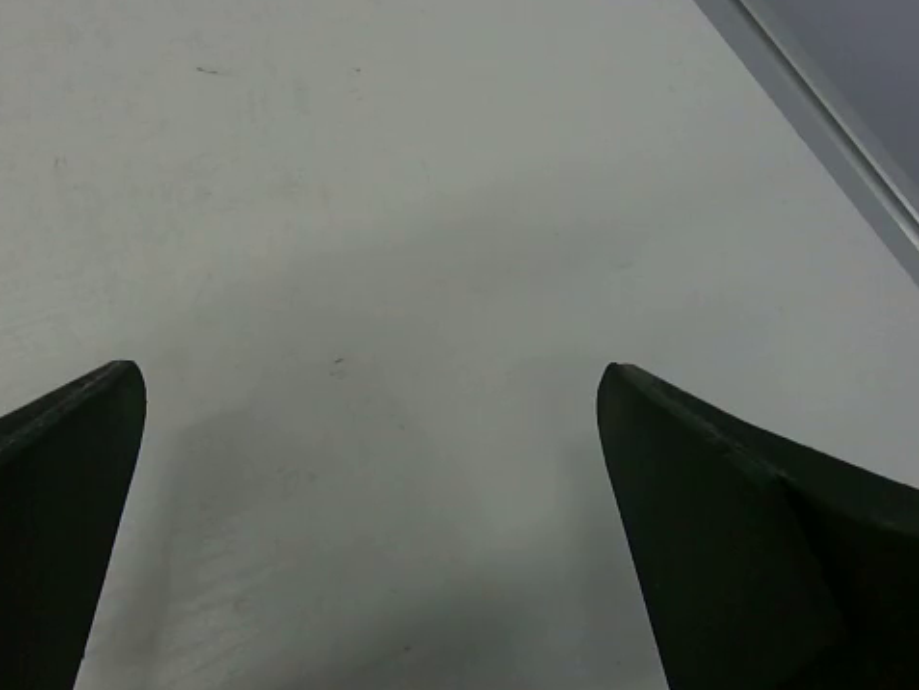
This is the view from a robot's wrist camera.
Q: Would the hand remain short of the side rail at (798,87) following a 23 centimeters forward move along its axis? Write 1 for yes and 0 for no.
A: 0
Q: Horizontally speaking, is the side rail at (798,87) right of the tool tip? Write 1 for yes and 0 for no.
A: 1
